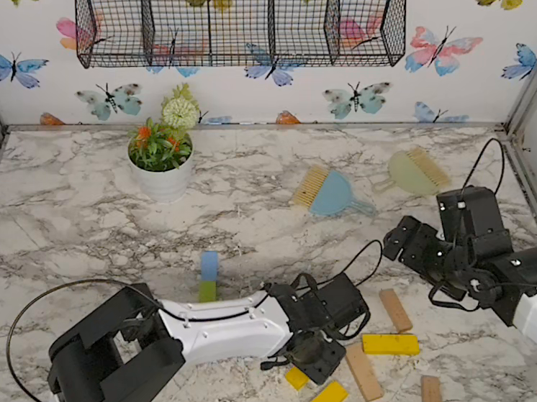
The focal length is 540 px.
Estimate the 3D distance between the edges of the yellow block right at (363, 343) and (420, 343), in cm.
9.5
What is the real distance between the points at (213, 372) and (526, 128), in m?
0.89
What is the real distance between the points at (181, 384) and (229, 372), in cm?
8.0
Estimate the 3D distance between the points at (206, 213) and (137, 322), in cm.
55.2
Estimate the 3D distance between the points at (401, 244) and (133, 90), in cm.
69.4
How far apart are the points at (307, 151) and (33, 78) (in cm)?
61.5
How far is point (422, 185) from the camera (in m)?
1.13
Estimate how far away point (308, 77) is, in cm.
118.1
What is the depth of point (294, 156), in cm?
118.8
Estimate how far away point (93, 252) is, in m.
1.03
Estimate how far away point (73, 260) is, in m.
1.02
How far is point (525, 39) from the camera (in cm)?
108.3
